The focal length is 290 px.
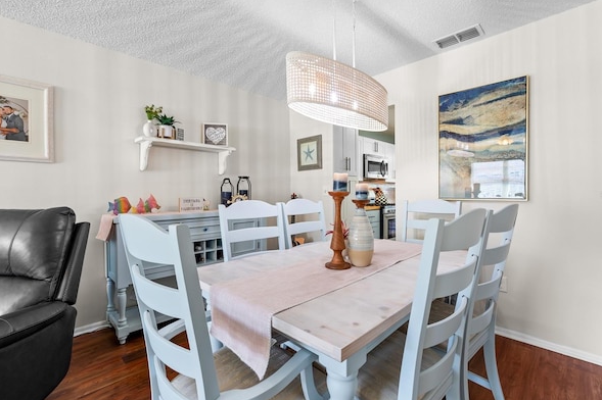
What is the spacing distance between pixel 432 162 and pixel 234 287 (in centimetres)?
215

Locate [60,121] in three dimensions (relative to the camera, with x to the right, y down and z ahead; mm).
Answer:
(-1805, -591, 2215)

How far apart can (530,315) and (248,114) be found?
3.17 metres

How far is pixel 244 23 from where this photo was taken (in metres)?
2.02

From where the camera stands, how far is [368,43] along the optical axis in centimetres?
230

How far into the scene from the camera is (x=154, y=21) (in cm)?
203

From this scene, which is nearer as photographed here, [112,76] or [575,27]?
[575,27]

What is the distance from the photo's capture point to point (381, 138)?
5.10m

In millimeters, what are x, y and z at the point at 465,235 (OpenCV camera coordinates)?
(469, 100, 804)

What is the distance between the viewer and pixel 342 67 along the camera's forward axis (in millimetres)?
1448

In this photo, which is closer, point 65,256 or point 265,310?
point 265,310

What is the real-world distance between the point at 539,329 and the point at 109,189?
3457 millimetres

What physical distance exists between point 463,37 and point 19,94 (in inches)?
129

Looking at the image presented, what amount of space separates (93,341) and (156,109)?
1911 millimetres

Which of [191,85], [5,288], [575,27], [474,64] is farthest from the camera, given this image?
[191,85]

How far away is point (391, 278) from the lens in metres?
1.17

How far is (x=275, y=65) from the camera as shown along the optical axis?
8.80 ft

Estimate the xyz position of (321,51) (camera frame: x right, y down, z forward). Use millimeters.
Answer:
(178, -1265, 2416)

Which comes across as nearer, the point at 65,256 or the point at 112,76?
the point at 65,256

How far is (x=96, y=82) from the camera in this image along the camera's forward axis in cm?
237

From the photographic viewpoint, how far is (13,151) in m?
2.04

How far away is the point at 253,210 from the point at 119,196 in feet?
4.56

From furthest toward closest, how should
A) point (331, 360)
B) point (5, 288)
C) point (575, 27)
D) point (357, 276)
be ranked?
point (575, 27) → point (5, 288) → point (357, 276) → point (331, 360)
